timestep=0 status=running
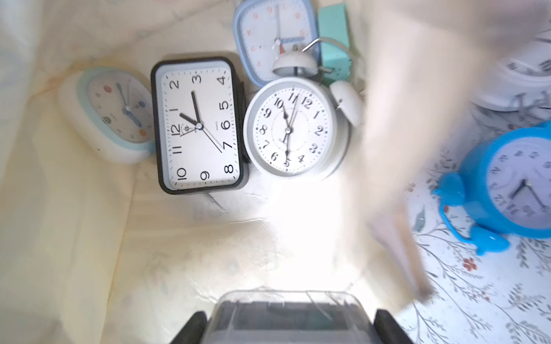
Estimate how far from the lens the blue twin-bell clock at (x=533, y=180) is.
0.247 m

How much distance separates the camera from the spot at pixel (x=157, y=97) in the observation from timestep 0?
0.301 m

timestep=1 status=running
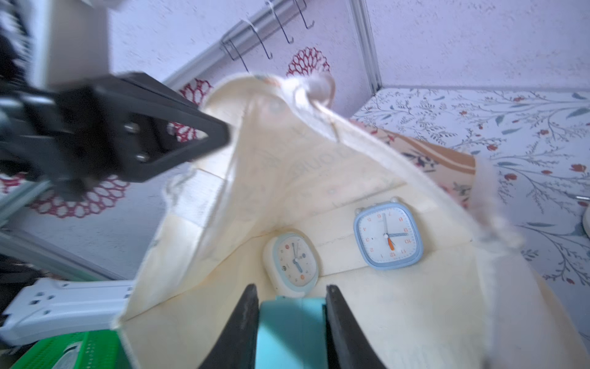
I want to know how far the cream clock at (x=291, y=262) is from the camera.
0.337 m

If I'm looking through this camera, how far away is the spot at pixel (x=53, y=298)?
0.294 m

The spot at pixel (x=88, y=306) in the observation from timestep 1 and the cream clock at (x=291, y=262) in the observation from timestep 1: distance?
0.294 m

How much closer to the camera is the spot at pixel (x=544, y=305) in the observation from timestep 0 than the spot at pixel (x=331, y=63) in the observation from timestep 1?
0.429 m

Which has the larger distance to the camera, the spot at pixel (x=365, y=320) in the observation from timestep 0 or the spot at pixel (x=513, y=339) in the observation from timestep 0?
the spot at pixel (x=513, y=339) in the observation from timestep 0

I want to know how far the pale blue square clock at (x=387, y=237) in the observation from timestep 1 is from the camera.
0.291 m

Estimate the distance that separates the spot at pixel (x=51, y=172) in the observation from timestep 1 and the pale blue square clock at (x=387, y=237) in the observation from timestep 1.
0.339 m

